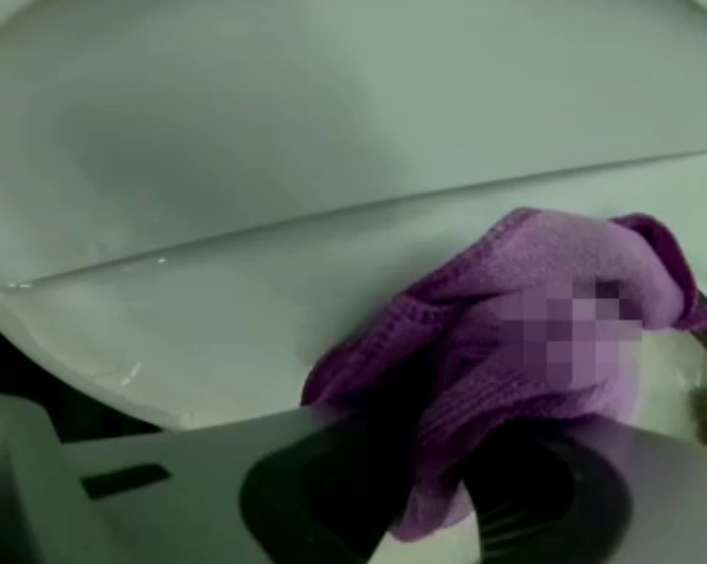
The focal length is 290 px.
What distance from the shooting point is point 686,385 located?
33.8 cm

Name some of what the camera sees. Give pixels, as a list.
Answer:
- white bowl wall [198, 311]
- purple cloth [522, 340]

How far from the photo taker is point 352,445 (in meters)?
0.076

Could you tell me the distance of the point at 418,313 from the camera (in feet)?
0.303

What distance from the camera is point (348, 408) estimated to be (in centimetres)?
9.4

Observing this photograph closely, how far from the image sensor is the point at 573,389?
0.066 m

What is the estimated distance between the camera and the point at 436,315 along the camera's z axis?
9.1 cm

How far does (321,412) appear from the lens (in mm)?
90
